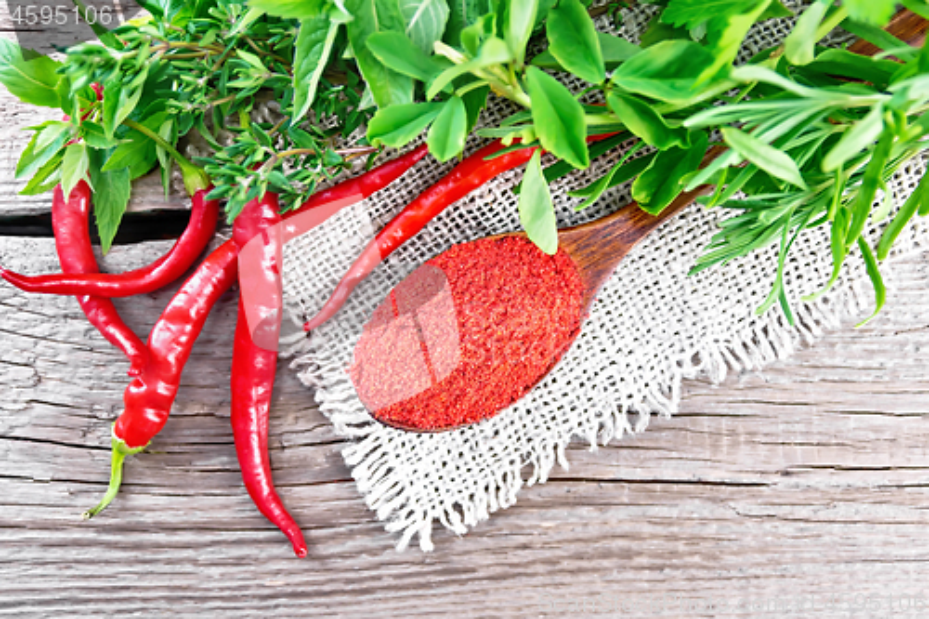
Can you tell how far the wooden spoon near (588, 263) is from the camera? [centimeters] 21.2 centimeters
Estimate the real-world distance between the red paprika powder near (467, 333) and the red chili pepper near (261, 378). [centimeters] 6.4 centimeters
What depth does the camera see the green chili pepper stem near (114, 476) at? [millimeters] 209 millimeters
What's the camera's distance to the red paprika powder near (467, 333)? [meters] 0.204 meters
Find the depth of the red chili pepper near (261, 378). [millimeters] 213 millimeters
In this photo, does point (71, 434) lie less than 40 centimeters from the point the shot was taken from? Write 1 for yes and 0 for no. 1
